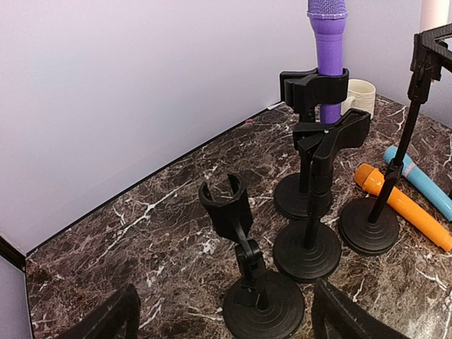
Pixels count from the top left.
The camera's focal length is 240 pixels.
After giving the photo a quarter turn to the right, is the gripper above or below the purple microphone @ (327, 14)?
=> above
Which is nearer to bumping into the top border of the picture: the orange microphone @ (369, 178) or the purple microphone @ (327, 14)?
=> the purple microphone
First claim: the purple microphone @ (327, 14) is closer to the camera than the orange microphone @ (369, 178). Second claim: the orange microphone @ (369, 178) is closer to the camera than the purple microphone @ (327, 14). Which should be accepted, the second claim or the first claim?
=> the first claim
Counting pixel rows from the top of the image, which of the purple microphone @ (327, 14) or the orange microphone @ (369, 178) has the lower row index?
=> the purple microphone
